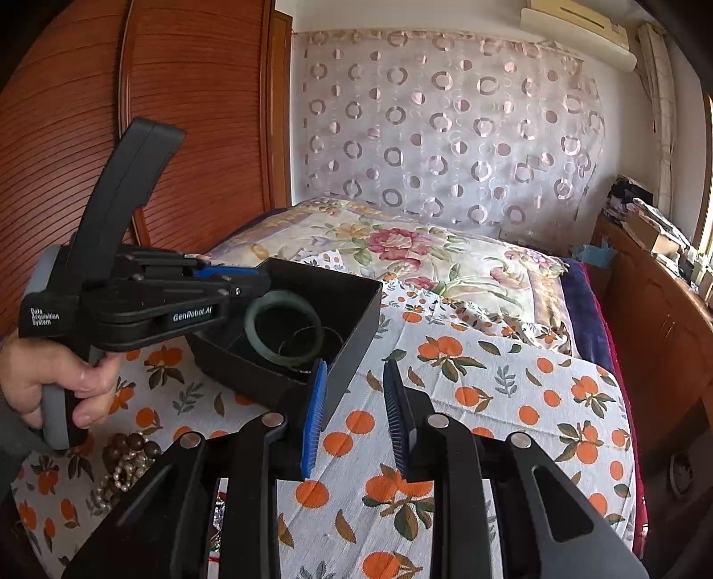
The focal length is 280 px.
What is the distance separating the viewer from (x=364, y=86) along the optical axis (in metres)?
1.57

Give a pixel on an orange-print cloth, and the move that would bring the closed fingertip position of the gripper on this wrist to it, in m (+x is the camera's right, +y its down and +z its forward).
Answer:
(490, 401), offset (0.116, 0.050, 0.075)

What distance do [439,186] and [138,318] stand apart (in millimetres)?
2039

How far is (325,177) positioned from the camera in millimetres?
2105

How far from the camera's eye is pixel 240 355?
0.24 metres

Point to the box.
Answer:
(352, 329)

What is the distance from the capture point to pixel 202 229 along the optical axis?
968 millimetres

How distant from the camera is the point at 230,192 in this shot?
41.33 inches

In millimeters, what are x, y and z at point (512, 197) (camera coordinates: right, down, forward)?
(1114, -728, 1620)

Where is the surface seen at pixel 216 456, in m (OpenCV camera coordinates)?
(-0.039, 0.044, 0.061)

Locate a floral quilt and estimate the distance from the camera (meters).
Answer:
[401, 249], 1.054 meters

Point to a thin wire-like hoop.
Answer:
(319, 340)

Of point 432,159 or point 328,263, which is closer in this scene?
point 328,263

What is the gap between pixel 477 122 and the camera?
143.8cm

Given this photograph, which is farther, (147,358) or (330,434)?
(147,358)

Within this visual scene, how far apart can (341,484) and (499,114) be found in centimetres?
205.5

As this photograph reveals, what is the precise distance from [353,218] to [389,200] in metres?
0.88

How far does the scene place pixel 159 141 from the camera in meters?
0.08

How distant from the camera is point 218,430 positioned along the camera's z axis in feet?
0.58

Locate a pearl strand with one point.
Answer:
(118,477)

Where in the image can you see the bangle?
(283, 327)

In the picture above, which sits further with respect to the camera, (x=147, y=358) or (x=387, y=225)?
(x=387, y=225)

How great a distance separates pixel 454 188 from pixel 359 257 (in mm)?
1233
